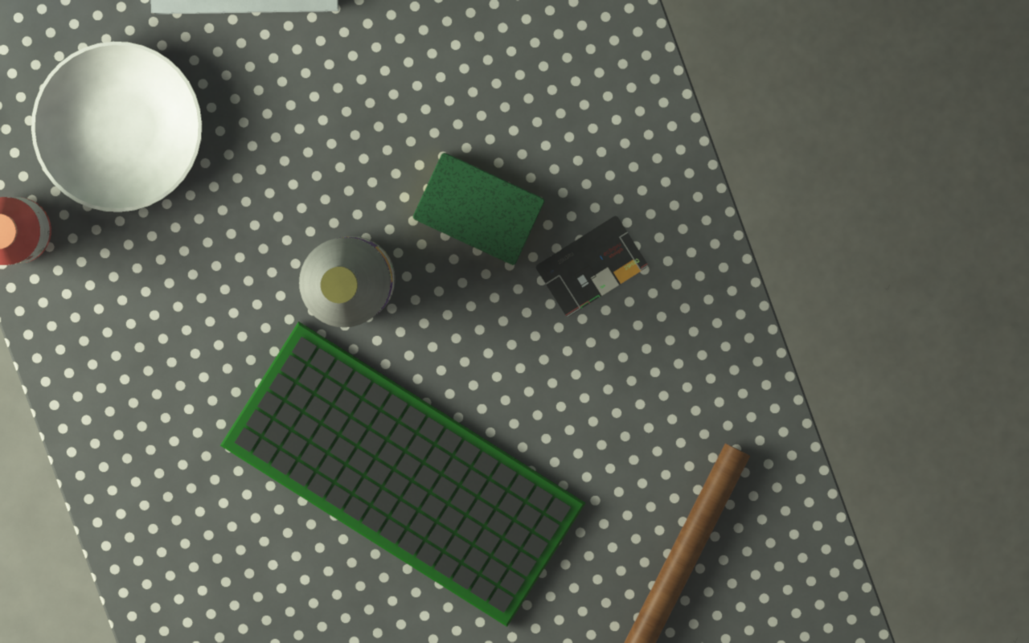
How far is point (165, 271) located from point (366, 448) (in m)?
0.239

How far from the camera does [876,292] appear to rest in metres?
4.545

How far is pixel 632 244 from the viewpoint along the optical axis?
3872 mm

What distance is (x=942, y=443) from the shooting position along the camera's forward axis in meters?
4.549

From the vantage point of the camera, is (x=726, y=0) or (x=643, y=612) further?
(x=726, y=0)

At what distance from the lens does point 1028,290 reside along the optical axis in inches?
178.94

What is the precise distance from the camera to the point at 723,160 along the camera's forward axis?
454.2 centimetres

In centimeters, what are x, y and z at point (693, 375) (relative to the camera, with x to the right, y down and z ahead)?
(15.9, 4.8, 387.6)

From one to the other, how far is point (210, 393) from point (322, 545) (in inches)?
6.61

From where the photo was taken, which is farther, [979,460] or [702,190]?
[979,460]

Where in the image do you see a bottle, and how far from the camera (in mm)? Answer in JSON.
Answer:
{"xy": [346, 281], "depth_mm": 3573}

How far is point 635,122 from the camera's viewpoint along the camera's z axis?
387.0 cm

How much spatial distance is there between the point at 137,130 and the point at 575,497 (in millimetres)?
506

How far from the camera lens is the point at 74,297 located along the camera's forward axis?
387.5 centimetres

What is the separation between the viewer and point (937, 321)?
14.915 feet

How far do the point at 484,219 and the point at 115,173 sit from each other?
1.083ft

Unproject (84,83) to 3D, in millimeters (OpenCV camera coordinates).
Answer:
(-380, -210, 3860)

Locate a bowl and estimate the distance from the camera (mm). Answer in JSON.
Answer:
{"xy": [116, 126], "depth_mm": 3866}
